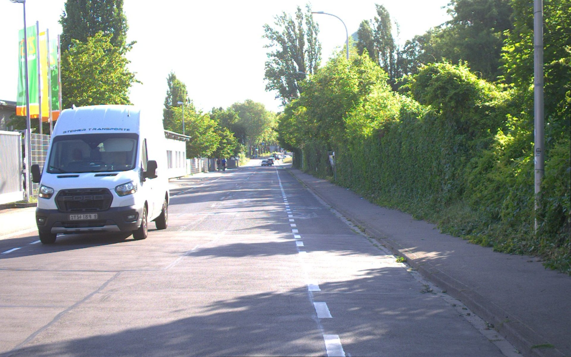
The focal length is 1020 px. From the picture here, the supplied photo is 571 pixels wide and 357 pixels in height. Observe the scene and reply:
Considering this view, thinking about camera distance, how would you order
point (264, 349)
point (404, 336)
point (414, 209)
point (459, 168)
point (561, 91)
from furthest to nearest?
point (414, 209), point (459, 168), point (561, 91), point (404, 336), point (264, 349)

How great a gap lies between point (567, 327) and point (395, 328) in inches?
61.7

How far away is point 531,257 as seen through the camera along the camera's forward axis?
14465mm

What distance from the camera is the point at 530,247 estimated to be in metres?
15.1

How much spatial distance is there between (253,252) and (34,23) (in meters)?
23.6

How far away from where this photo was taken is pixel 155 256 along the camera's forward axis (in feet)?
54.5

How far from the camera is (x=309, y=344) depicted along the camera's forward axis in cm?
864

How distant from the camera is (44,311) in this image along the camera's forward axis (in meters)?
10.7

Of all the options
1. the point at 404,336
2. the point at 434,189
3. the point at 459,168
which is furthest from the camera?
the point at 434,189

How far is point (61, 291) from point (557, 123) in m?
8.79

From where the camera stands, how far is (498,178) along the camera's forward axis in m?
20.3

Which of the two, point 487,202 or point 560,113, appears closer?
point 560,113

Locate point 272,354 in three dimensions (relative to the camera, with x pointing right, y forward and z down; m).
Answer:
(-0.09, 8.24, 1.44)

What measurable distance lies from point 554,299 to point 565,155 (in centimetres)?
577

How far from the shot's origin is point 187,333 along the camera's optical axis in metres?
9.29

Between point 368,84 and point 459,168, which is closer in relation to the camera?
point 459,168

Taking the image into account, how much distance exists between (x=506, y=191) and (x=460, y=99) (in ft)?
12.2

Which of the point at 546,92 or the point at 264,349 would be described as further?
the point at 546,92

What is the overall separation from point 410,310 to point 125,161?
12037 mm

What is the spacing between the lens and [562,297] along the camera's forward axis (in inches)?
408

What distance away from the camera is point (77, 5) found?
56196 mm

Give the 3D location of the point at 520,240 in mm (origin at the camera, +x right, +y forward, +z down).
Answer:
(3675, 15815, 1009)

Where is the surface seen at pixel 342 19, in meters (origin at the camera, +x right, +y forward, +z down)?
(2.96, 51.14, -7.74)
